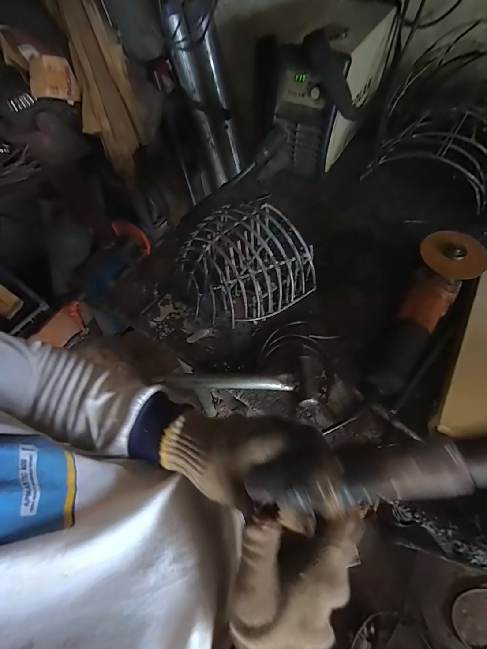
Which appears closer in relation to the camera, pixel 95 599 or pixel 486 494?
pixel 95 599

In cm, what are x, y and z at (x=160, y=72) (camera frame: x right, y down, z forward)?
(-29.8, -90.3, 106.1)

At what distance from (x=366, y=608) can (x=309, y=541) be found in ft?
3.407

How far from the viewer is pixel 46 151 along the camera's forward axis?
38.22 inches

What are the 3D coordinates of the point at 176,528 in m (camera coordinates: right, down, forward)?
(-0.058, 0.176, 0.254)

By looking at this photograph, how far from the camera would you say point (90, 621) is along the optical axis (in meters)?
0.176

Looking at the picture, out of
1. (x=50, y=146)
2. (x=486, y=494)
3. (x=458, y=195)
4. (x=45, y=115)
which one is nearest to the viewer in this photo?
(x=486, y=494)

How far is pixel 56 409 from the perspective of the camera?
287 millimetres

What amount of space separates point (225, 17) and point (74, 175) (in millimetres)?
693

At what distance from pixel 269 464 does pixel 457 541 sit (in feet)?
0.989

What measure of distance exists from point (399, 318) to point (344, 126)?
18.03 inches

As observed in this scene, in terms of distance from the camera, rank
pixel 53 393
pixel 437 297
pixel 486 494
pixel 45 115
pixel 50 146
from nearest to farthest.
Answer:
pixel 53 393 → pixel 486 494 → pixel 437 297 → pixel 45 115 → pixel 50 146

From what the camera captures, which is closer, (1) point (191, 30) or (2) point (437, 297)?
(2) point (437, 297)

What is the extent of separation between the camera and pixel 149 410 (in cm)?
28.5

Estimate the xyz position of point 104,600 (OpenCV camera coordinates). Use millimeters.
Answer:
(-89, 176, 189)

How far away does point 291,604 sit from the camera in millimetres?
206

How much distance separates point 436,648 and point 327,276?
1244 mm

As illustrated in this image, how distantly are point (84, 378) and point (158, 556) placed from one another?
0.566 feet

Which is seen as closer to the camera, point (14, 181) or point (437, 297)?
point (437, 297)

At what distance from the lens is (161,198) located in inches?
46.46

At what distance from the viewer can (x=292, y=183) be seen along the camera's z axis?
66.6 centimetres

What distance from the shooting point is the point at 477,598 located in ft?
3.136

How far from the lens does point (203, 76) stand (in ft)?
3.257
